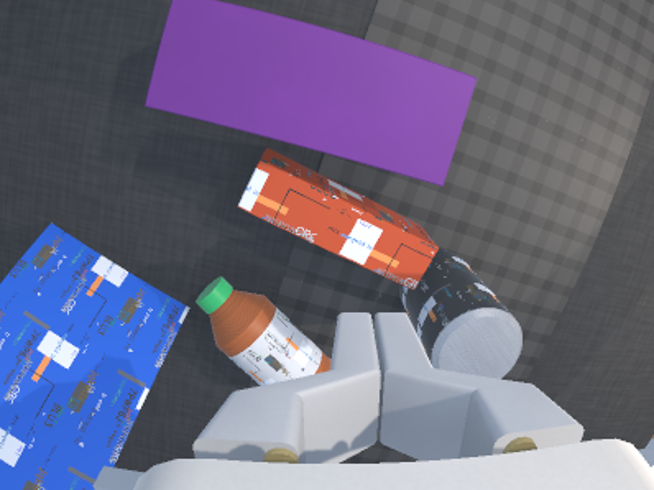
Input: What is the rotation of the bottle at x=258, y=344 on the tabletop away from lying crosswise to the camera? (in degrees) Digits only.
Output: 50
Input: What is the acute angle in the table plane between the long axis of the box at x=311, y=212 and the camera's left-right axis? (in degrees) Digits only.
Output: 27
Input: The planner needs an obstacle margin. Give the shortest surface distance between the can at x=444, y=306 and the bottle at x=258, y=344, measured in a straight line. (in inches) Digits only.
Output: 3.1
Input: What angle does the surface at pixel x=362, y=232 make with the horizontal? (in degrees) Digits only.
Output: 0
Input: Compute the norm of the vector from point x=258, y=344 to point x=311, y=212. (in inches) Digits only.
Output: 4.5
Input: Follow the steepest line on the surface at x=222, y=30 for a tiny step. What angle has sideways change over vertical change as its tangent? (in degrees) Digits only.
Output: 90
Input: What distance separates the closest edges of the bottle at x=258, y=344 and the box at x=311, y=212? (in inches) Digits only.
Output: 2.7
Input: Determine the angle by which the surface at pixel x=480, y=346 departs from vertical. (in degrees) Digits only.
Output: 90
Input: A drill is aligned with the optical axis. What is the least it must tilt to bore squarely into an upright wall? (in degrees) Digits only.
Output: 71
